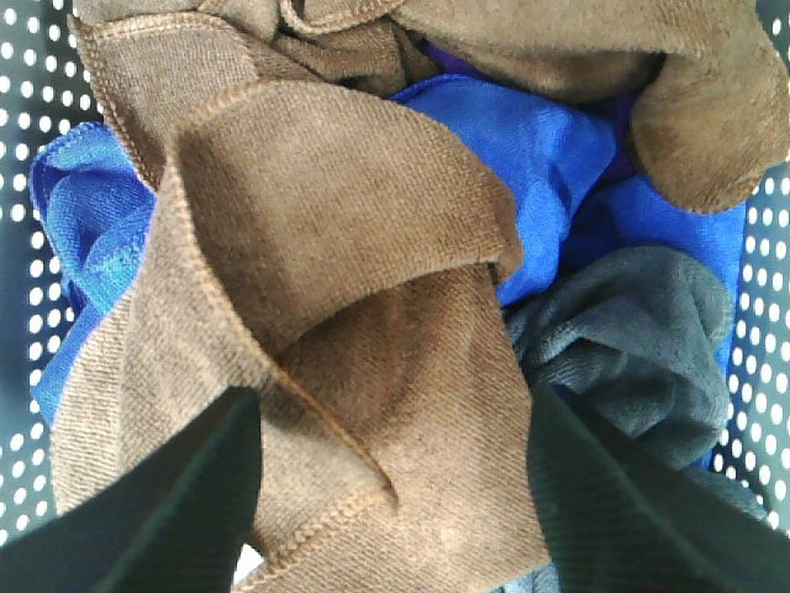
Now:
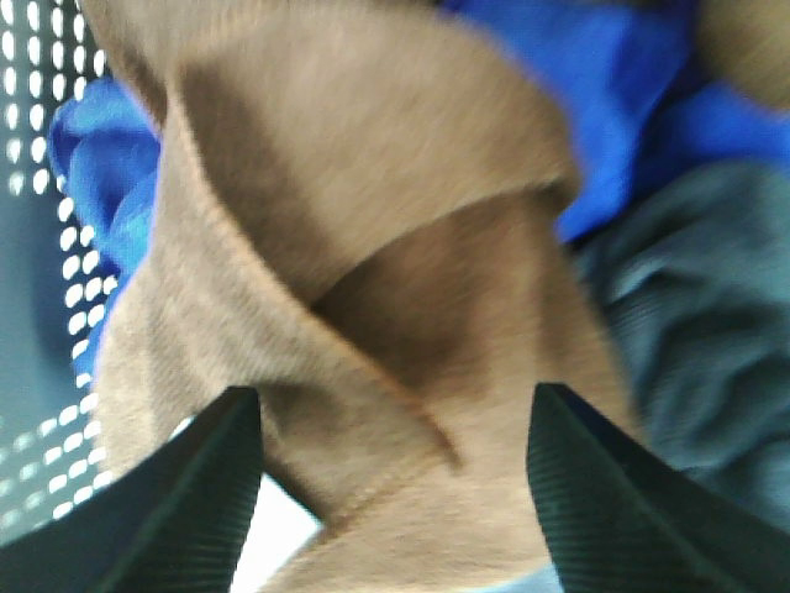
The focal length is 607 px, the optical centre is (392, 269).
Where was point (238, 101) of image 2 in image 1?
[226, 169]
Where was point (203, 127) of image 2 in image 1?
[193, 191]
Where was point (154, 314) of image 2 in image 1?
[132, 355]
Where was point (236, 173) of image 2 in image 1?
[219, 232]
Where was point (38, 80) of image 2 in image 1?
[27, 121]
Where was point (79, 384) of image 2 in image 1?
[33, 410]
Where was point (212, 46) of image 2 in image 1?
[207, 119]
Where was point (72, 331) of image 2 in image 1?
[32, 358]
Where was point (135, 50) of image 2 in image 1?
[126, 103]
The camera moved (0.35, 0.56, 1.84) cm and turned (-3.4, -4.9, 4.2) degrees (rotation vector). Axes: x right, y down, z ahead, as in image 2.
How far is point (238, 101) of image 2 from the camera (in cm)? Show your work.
Same point in image 1: (226, 169)
Lens distortion: small
With the camera's turn undone = (226, 169) rotated by (3.4, 4.9, -4.2) degrees = (271, 144)
Disparity in y = 144 - 101 = 43 px
Pixels from centre = 144 - 269 = -125 px
Depth = (focal length · move down - pixels from centre · move ahead) / disparity = (607 · 0.56 - (-125) · 1.84) / 43 = (339.92 - (-230)) / 43 = 569.92 / 43 = 13.3 cm
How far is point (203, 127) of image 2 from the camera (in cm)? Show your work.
Same point in image 1: (193, 191)
Lens distortion: small
With the camera's turn undone = (193, 191) rotated by (3.4, 4.9, -4.2) degrees = (241, 169)
Disparity in y = 169 - 127 = 42 px
Pixels from centre = 169 - 269 = -100 px
Depth = (focal length · move down - pixels from centre · move ahead) / disparity = (607 · 0.56 - (-100) · 1.84) / 42 = (339.92 - (-184)) / 42 = 523.92 / 42 = 12.5 cm
